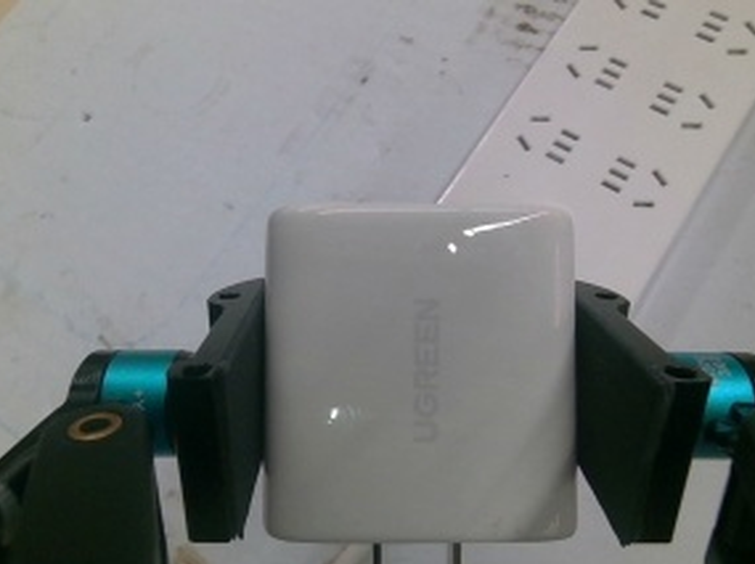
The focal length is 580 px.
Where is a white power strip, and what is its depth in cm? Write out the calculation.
Position in the image: (605, 144)
Opposite edges: (546, 54), (721, 158)
Size in the image = sqrt((721 - 546)^2 + (158 - 54)^2) = 204 px
True size: about 8.4 cm
Depth = focal length * true size / size in the image = 580 * 8.4 / 204 = 23.9 cm
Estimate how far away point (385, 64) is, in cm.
29.3
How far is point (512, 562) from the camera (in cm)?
22.0
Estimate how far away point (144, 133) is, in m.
0.299
